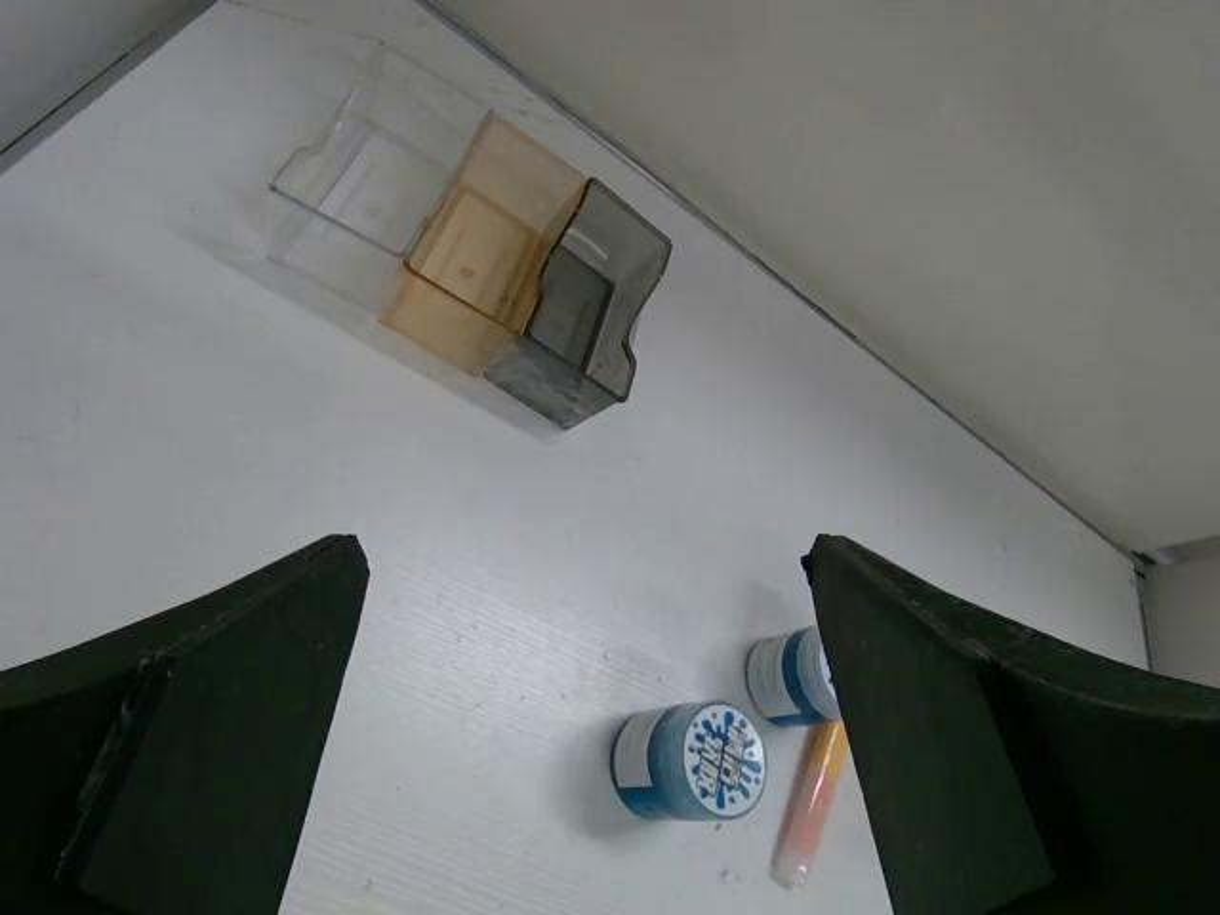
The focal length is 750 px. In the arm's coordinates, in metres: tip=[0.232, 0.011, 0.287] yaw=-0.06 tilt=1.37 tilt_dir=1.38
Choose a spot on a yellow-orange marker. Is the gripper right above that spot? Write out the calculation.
Yellow-orange marker: pixel (828, 742)
Going straight down, the gripper lands at: (305, 713)
Gap right in the image ≈ 0.352 m
Gap up in the image ≈ 0.001 m
Image right, in the arm's axes = (cos(yaw), sin(yaw)) = (cos(-0.06), sin(-0.06)) = (0.998, -0.060)
Image up, in the arm's axes = (-sin(yaw), cos(yaw)) = (0.060, 0.998)
Move = gap right × image right + gap up × image up = 0.352 × (0.998, -0.060) + 0.001 × (0.060, 0.998) = (0.351, -0.020) m
New position = tip + move = (0.232, 0.011) + (0.351, -0.020) = (0.583, -0.009) m
Length of the move = √(0.351² + (-0.020)²) = 0.352 m
Lined up (within 0.02 m)? 0.352 ≥ 0.02, so no
